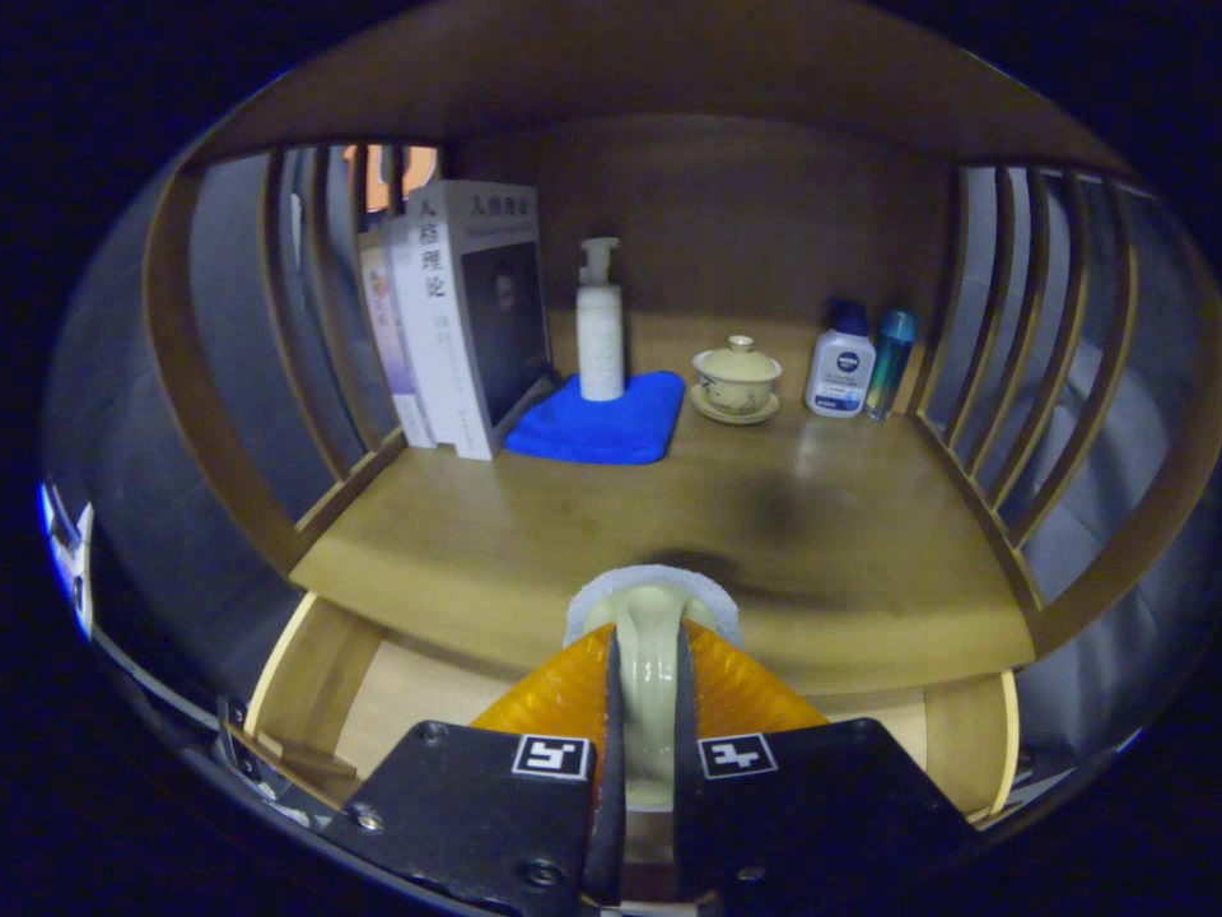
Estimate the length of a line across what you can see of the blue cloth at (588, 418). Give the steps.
Actual size ≈ 13.7 cm
Edge pixels: (522, 418), (676, 418)
Size in the image = 676 − 522 = 154 px
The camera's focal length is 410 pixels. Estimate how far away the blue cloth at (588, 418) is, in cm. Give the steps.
Distance from the camera = focal length × actual size ÷ size in the image = 410 × 13.7 ÷ 154 = 36.5 cm
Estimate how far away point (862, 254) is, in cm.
31.9
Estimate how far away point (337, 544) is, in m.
0.240
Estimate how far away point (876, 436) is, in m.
0.383
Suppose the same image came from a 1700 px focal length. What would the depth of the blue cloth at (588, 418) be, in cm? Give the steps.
Distance from the camera = focal length × actual size ÷ size in the image = 1700 × 13.7 ÷ 154 = 151.2 cm
